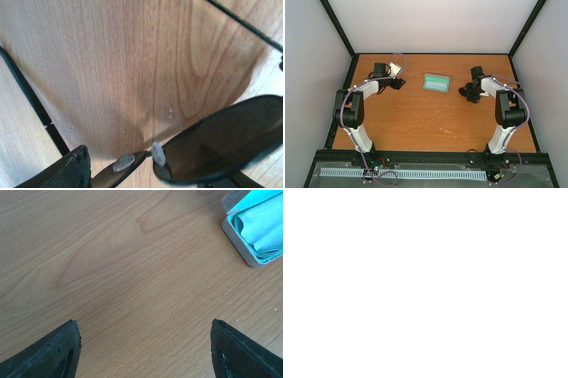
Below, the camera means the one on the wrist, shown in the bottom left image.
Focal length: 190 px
- how much do i slide the jaws over and up or down so they're lined up on the case near <239, 244>
Give it in centimetres.
- right: 10.1 centimeters and up: 0.7 centimeters
- Using the camera on my hand, how far up or down is the pale blue cloth near <266, 220> from where I point? Give it in centimetres.
- up: 2.7 centimeters
- Would lining up on the pale blue cloth near <266, 220> mean heading right? Answer yes or no.
- yes
- In the direction the fingers point, how far is the case near <239, 244> ahead of the jaws? Give it in centimetres.
- 11.9 centimeters
- Where along the depth axis is the pale blue cloth near <266, 220>, counting from the camera? Give it in centimetres.
- 21.5 centimeters
